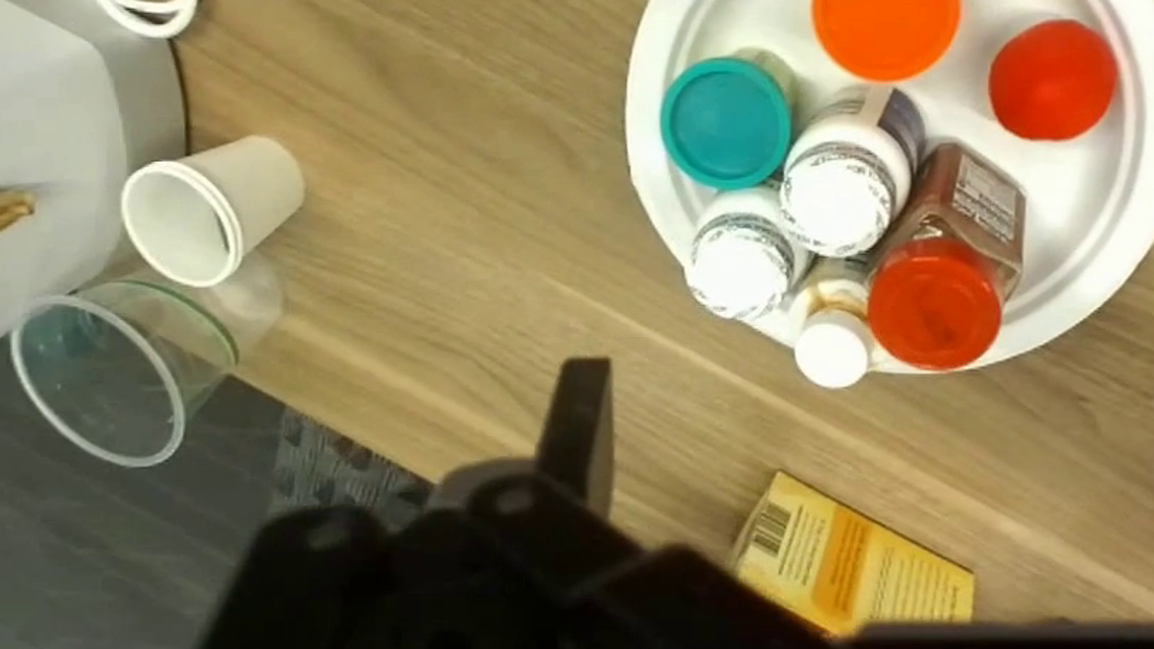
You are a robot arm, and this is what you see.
The width across the teal lid @ (x=727, y=122) works out to 5.2cm.
